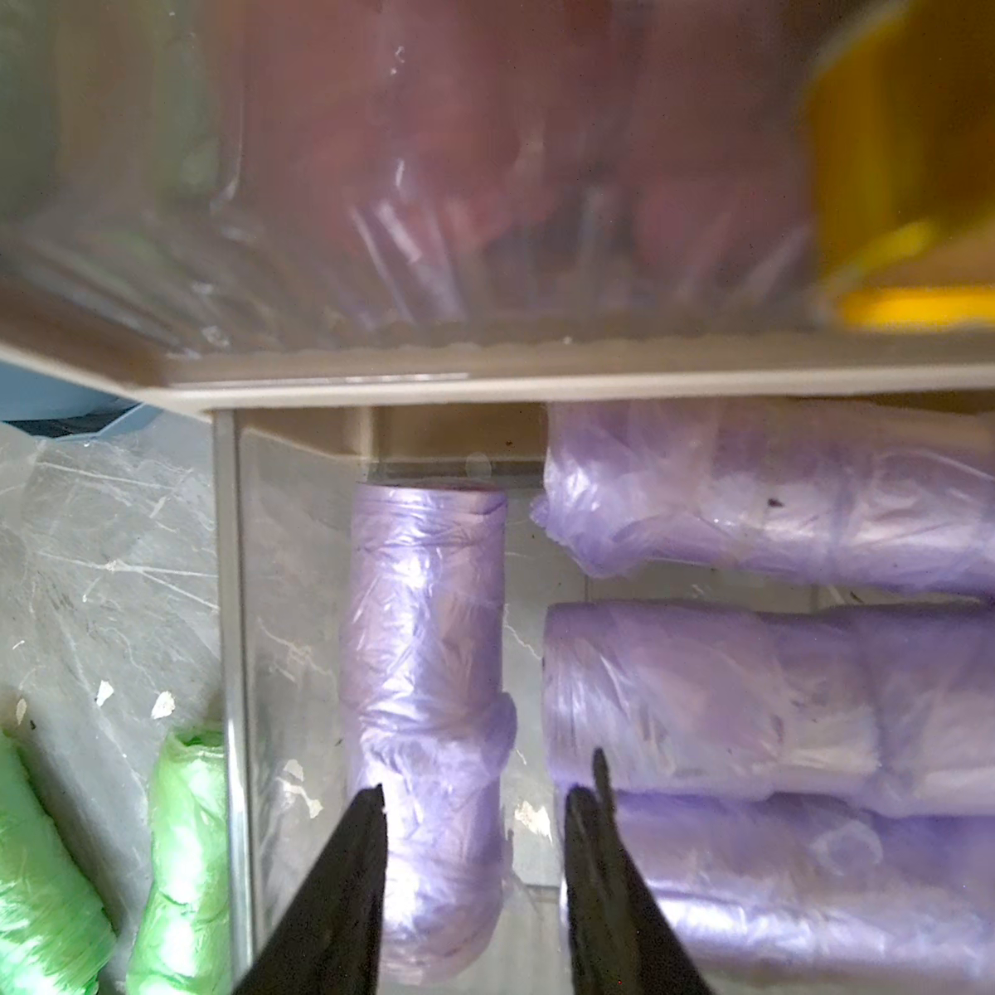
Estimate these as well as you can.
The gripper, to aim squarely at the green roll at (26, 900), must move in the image down.
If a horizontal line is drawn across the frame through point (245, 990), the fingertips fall above it.
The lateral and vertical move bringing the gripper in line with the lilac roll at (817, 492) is 6.5 cm to the right and 4.3 cm up.
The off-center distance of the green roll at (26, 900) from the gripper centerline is 18.0 cm to the left.
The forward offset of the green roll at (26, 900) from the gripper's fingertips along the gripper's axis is 7.3 cm.
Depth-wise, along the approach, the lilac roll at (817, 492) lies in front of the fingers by 3.2 cm.
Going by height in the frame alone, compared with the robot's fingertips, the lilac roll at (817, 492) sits higher.
